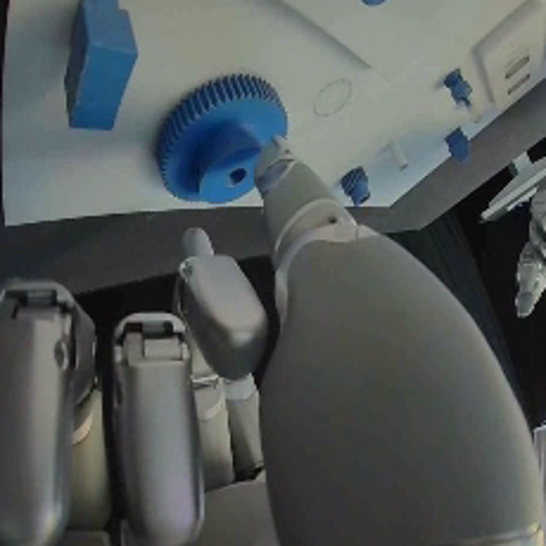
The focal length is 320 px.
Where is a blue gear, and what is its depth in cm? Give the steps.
Position in the image: (210, 143)
Opposite edges: (181, 199), (255, 77)
Size in pixels = √((255 − 181)² + (199 − 77)²) = 143 px
Real size ≈ 5.3 cm
Distance = focal length × real size / size in pixels = 320 × 5.3 / 143 = 11.9 cm
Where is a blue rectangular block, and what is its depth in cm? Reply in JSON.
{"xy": [103, 53], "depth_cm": 5.5}
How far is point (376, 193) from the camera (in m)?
0.317
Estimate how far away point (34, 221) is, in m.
0.117
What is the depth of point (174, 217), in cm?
18.7
